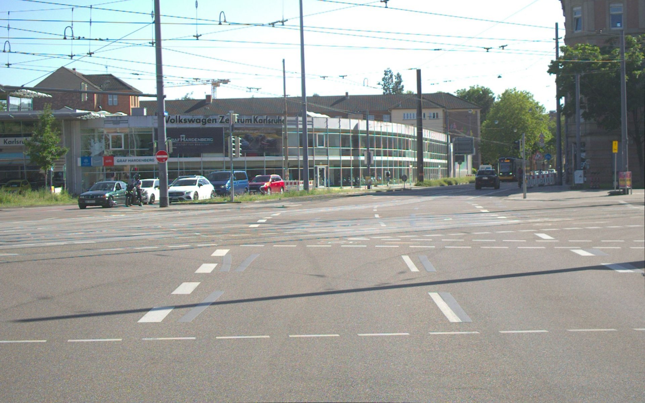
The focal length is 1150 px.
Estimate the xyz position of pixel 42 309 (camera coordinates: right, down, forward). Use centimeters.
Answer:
(-327, 132, 1354)

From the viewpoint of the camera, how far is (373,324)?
40.5 feet

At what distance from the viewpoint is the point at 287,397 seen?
26.4 feet

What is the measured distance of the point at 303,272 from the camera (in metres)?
18.3

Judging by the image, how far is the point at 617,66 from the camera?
3038 inches

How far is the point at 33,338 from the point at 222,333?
1.85m

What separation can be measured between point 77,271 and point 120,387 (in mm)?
10149

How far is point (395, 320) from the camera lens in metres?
12.4

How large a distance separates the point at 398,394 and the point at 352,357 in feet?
5.83

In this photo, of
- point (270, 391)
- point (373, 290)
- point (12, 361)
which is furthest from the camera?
point (373, 290)

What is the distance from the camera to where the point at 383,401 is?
795 centimetres

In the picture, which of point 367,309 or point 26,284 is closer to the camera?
point 367,309

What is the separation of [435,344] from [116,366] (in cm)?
308

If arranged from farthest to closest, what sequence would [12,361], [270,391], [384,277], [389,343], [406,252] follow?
[406,252] → [384,277] → [389,343] → [12,361] → [270,391]

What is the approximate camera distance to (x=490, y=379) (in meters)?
8.91

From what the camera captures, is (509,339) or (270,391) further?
(509,339)

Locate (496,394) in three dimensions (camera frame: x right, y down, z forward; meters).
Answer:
(1.27, 1.41, 8.30)

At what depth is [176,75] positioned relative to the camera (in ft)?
181

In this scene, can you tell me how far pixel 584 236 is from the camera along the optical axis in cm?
2599

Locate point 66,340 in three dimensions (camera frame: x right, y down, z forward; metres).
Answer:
(-2.44, 1.36, 11.07)

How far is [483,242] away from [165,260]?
739 centimetres

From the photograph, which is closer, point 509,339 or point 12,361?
point 12,361

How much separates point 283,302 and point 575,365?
17.6ft
